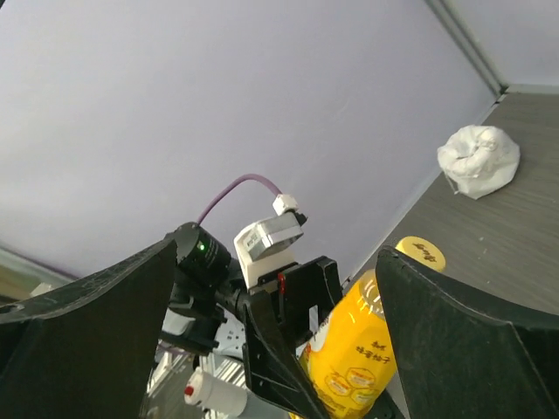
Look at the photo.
point 150,334 to point 106,24 straight line (cm) = 71.8
point 283,331 camera distance (cm) = 33.0
distance camera to point 306,47 (cm) = 75.1
depth reading for point 223,104 (cm) = 75.2
point 283,331 → point 223,104 length (cm) = 56.2
further back: point 141,246 or point 106,24 = point 141,246
